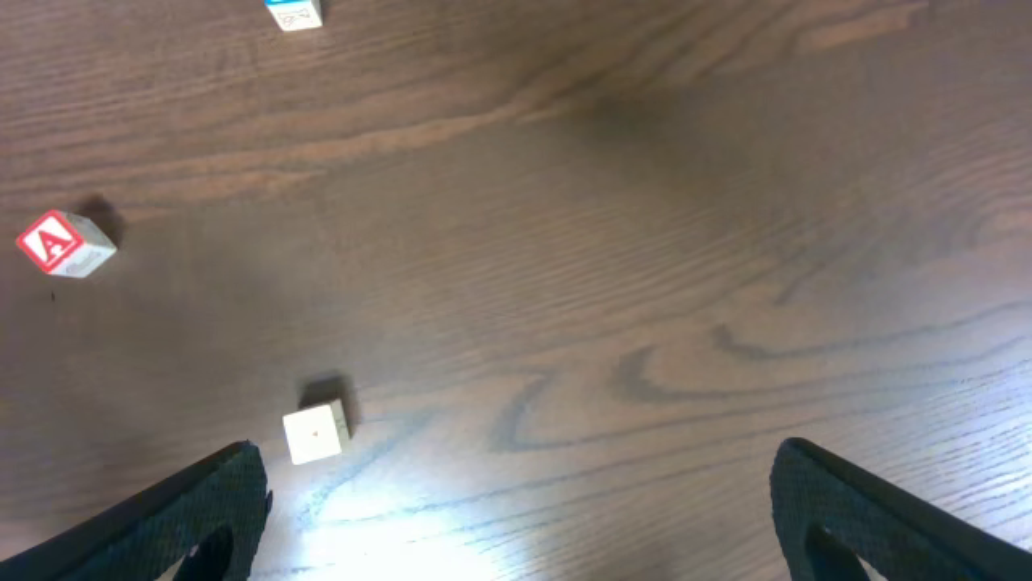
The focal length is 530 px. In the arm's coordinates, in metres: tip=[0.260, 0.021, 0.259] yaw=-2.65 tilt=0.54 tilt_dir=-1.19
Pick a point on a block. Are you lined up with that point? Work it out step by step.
Block: pixel (66, 244)
Spot straight below the gripper: (486, 382)
Gap right in the picture ≈ -0.260 m
Gap up in the picture ≈ 0.084 m
Picture right, in the arm's axes = (cos(yaw), sin(yaw)) = (cos(-2.65), sin(-2.65)) = (-0.882, -0.472)
Picture up, in the arm's axes = (-sin(yaw), cos(yaw)) = (0.472, -0.882)
Move = gap right × picture right + gap up × picture up = -0.260 × (-0.882, -0.472) + 0.084 × (0.472, -0.882) = (0.269, 0.049) m
Target = tip + move = (0.260, 0.021) + (0.269, 0.049) = (0.529, 0.070) m
Length of the move = √(0.269² + 0.049²) = 0.273 m
Lined up (within 0.02 m)? 0.273 ≥ 0.02, so no
